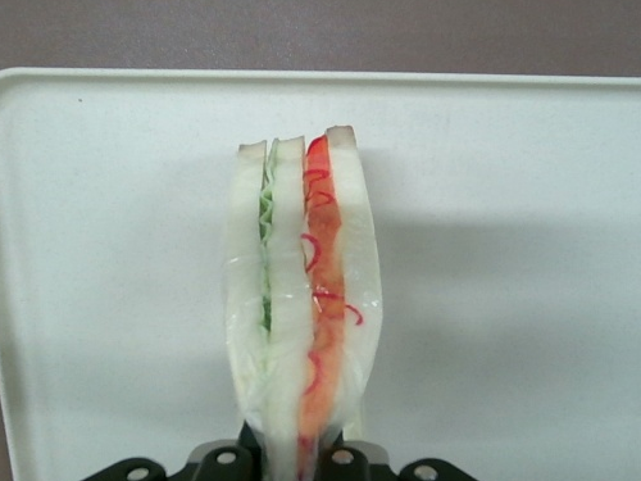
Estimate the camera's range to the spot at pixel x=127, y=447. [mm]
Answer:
Depth: 282mm.
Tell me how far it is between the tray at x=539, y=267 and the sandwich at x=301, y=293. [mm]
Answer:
Just about 170mm.
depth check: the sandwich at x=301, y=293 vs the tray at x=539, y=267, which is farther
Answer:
I'd go with the tray.
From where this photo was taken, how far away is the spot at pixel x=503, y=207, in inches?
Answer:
That's 10in.
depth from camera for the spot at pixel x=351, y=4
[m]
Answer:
0.24m, roughly.
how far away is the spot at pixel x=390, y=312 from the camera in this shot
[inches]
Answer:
It's 10in away.
